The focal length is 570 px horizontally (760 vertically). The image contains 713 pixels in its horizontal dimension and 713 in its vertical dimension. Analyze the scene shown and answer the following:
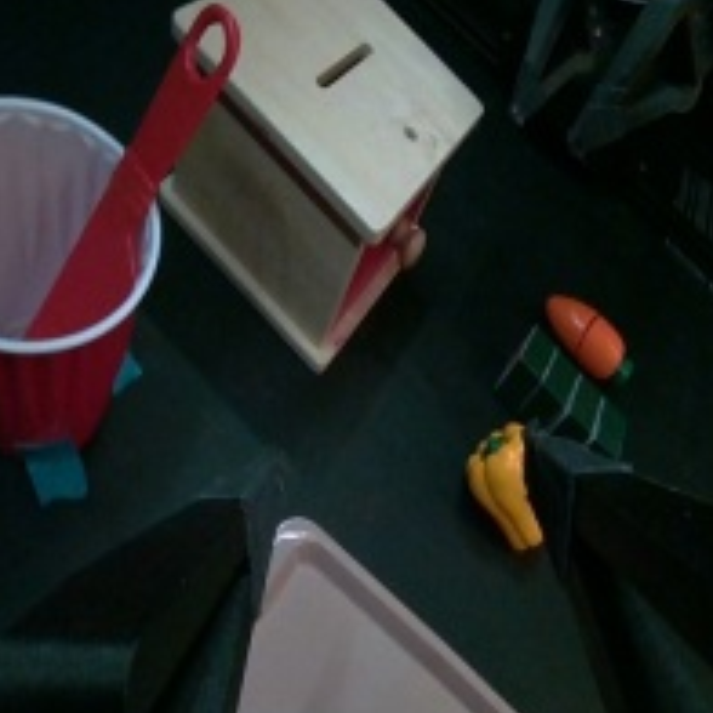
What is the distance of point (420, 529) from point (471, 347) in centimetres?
12.7

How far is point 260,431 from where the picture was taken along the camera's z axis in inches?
13.37

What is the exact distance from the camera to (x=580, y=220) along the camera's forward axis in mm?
554

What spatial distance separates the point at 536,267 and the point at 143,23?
1.169 ft

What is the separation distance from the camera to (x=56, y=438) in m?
0.28

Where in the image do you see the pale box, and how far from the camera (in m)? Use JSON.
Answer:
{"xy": [318, 136], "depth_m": 0.319}

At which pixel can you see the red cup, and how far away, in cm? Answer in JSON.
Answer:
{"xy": [27, 267], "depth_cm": 30.1}

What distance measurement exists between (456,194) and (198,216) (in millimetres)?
228

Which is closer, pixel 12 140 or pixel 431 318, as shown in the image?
pixel 12 140

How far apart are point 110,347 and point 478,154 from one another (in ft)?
1.28

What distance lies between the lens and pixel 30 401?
25.2 centimetres

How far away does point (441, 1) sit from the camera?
633 mm

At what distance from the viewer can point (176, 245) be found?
1.237ft

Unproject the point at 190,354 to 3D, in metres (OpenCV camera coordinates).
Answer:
(-0.099, -0.001, 0.346)

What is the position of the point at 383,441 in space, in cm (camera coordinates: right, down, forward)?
(1.8, 4.1, 36.6)

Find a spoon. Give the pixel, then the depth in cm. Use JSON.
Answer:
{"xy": [136, 165], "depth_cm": 26.3}

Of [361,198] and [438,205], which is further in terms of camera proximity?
[438,205]

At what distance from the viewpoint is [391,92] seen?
36.0 centimetres

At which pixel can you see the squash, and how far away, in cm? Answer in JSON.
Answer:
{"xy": [503, 485], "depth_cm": 34.1}

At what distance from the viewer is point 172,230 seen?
38.2 centimetres

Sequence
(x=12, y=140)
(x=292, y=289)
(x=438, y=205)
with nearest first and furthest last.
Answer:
(x=12, y=140)
(x=292, y=289)
(x=438, y=205)
